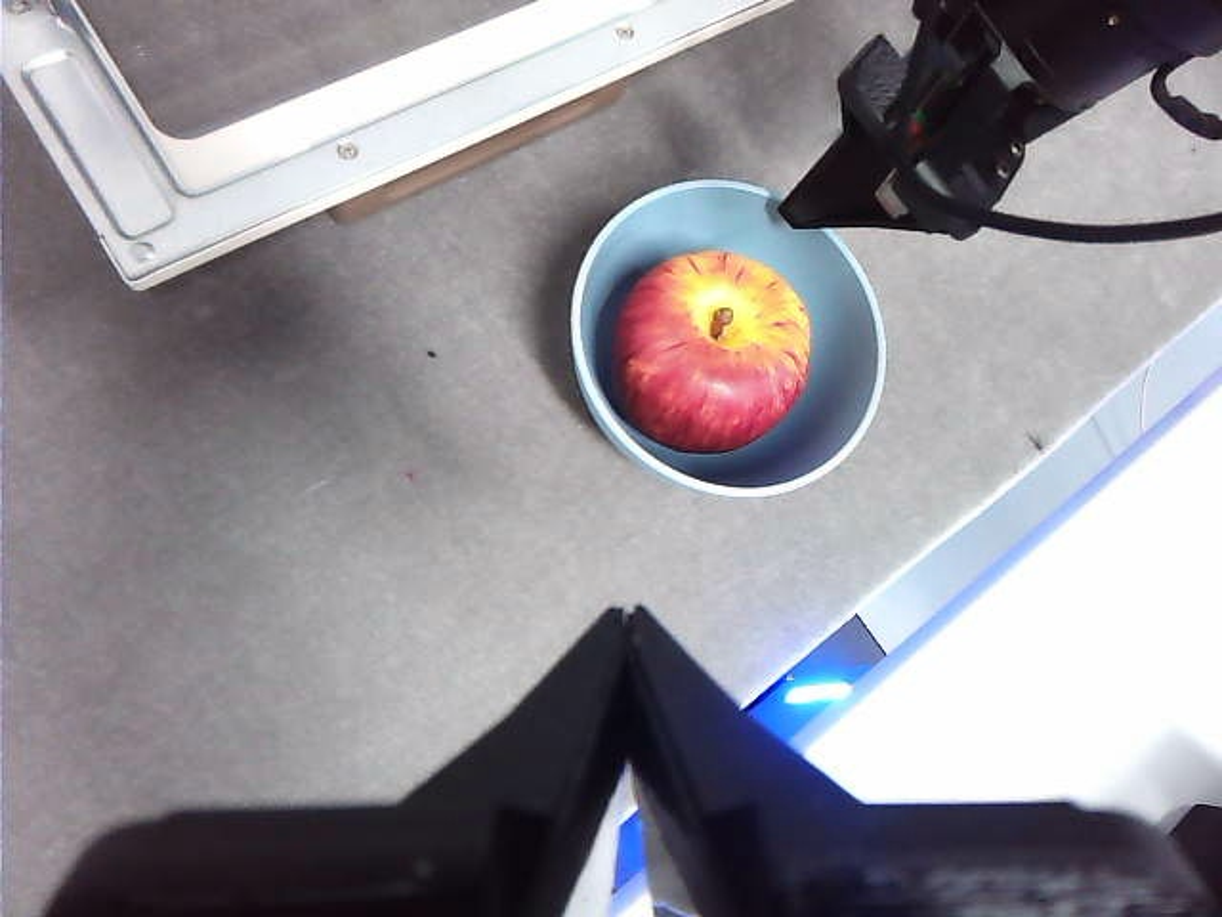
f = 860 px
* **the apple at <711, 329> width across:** 6.9 centimetres.
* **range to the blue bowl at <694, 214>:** 34.0 centimetres.
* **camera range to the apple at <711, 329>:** 30.5 centimetres.
